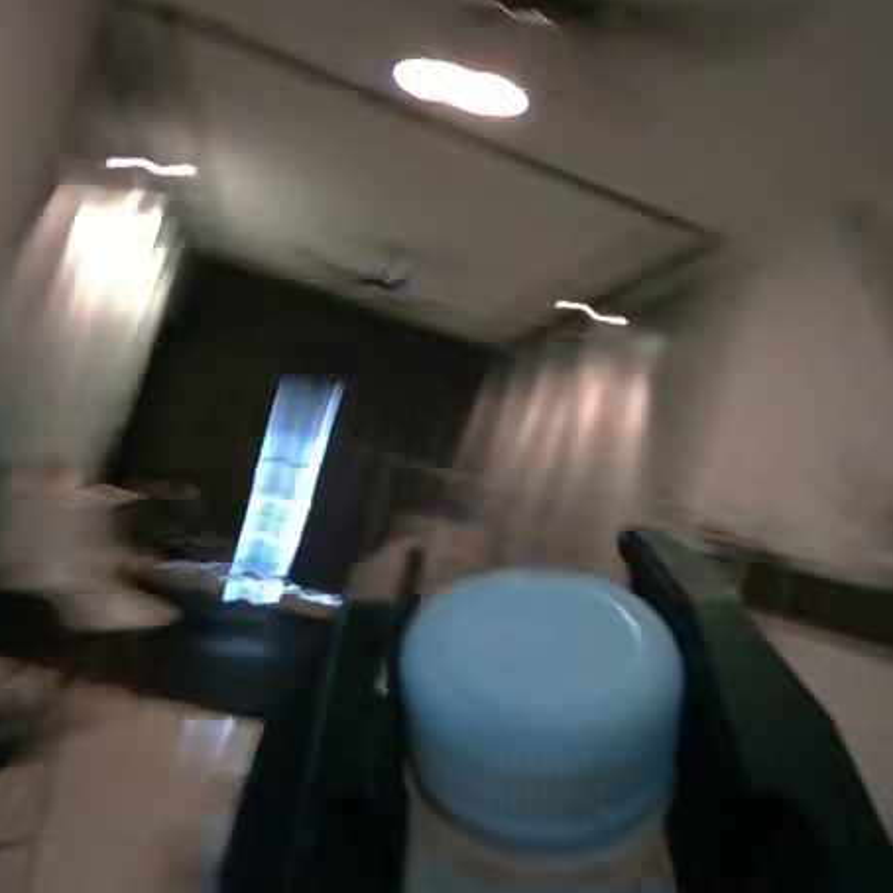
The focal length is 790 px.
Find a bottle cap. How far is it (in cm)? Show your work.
Location: (541, 683)
Edges: (541, 571), (541, 846)
Size in the image = 846 − 571 = 275 px
Real size ≈ 2.8 cm
Distance from the camera = focal length × real size ÷ size in the image = 790 × 2.8 ÷ 275 = 8.0 cm
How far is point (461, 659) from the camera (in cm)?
7.7
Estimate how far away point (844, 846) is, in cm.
7.2
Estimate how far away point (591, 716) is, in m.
0.071
